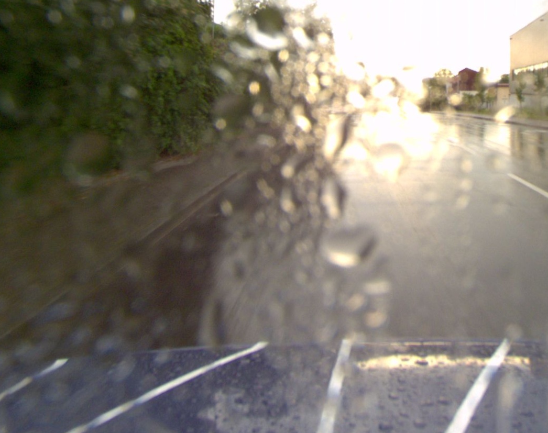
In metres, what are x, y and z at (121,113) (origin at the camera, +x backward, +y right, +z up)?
(-8.49, -2.56, 1.80)

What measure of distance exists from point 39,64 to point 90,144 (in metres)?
2.81

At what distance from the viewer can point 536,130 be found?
62.7 feet

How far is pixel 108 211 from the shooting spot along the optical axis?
719 centimetres

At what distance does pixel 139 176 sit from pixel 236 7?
27.9 meters

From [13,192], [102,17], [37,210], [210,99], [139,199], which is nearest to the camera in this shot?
[102,17]

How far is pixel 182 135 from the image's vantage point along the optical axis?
1079 centimetres

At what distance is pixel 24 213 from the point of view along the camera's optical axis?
6.47 meters

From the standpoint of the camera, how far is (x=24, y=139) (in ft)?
22.6

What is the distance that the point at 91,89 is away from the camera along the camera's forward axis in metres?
7.65

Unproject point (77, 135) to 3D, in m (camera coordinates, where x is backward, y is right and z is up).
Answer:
(-7.78, -2.95, 1.29)

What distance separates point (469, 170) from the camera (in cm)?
1007

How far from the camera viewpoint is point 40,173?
637 cm

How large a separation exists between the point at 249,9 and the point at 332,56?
9.67 metres

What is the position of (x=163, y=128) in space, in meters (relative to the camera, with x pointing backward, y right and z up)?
(-9.90, -2.17, 1.80)

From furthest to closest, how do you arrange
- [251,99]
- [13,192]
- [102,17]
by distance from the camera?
[251,99] > [13,192] > [102,17]

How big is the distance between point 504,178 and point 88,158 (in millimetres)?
7466

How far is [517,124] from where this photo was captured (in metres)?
22.7

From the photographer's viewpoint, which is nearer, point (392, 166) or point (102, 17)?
point (102, 17)

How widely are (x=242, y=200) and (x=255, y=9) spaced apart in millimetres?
29421

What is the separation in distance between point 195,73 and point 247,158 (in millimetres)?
2721

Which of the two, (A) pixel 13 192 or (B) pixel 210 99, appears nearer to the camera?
(A) pixel 13 192

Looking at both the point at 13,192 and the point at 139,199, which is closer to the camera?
the point at 13,192
